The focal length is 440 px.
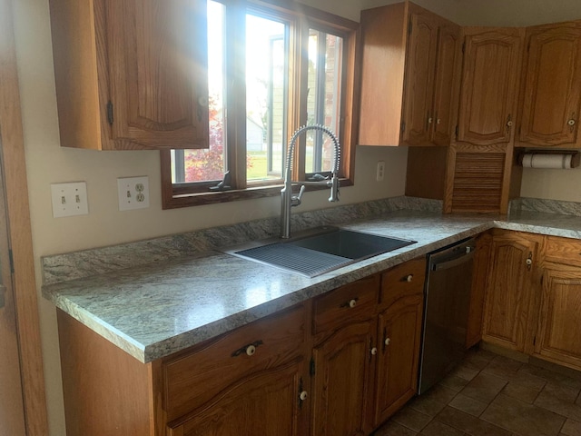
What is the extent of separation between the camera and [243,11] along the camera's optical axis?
1.91 meters

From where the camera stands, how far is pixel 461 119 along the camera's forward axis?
279 cm

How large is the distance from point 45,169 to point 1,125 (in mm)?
175

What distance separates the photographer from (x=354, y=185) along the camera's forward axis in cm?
268

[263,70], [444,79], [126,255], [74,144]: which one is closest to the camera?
[74,144]

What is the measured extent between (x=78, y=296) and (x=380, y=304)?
3.84ft

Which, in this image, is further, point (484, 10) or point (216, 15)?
point (484, 10)

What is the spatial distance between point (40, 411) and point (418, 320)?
1.62 m

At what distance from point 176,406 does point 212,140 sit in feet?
3.87

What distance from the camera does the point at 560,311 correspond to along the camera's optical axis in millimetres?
2516

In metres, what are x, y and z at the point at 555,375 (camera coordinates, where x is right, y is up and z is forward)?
(1.58, -0.94, 2.61)

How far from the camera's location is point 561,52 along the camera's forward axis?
259 cm

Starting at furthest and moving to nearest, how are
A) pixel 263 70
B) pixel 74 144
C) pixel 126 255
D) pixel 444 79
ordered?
1. pixel 444 79
2. pixel 263 70
3. pixel 126 255
4. pixel 74 144

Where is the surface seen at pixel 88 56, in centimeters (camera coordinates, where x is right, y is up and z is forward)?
(-56, 45, 122)

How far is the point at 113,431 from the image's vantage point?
1.29 m

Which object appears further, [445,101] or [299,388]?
[445,101]

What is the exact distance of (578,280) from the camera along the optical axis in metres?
2.43

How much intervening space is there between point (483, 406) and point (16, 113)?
8.01 feet

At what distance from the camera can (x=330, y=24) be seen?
2.33 meters

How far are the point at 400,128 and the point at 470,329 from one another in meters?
1.33

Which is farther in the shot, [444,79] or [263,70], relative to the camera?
[444,79]

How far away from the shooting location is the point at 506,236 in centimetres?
265

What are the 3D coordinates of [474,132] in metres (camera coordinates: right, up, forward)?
(1.17, 0.55, 2.79)
